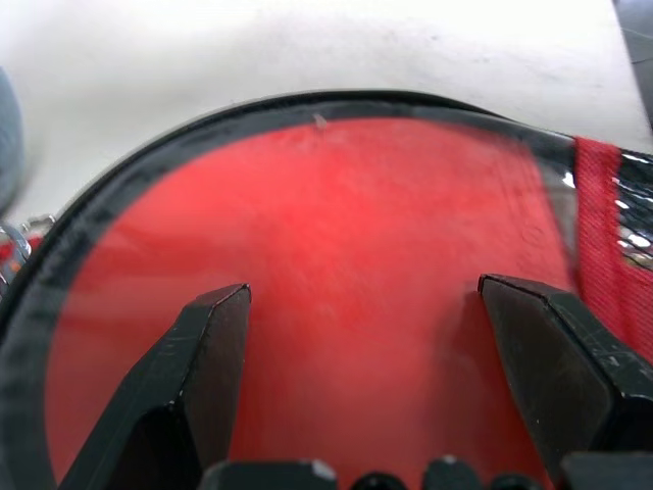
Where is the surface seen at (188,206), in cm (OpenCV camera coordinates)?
(-4.4, -1.3, 12.7)

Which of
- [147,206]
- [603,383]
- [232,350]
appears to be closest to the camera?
[603,383]

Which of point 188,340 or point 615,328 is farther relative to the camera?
point 615,328

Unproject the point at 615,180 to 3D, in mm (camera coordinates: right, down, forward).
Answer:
(84, -19, 115)

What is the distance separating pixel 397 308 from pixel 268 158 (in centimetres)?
6.6

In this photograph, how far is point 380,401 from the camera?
96mm

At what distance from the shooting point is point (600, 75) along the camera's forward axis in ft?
0.55

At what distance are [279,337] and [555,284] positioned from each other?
0.244 feet

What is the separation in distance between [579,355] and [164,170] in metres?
0.12

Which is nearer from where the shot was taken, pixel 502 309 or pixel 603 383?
pixel 603 383

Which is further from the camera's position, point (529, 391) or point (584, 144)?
point (584, 144)

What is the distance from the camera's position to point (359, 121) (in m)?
0.14

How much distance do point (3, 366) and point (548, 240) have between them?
14.7 centimetres

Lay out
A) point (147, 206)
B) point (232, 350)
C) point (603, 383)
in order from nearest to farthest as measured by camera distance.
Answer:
1. point (603, 383)
2. point (232, 350)
3. point (147, 206)

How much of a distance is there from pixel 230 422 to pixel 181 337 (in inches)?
0.86

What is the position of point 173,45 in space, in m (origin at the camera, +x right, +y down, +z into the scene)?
(-0.076, -0.101, 0.200)

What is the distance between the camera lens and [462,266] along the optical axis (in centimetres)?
11.2

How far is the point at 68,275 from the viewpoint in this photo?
0.12 metres

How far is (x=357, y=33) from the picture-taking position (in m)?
0.20

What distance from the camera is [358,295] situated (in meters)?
0.11

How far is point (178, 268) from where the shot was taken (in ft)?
0.39

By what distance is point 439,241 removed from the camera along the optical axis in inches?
4.59

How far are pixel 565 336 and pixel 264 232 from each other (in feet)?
0.27
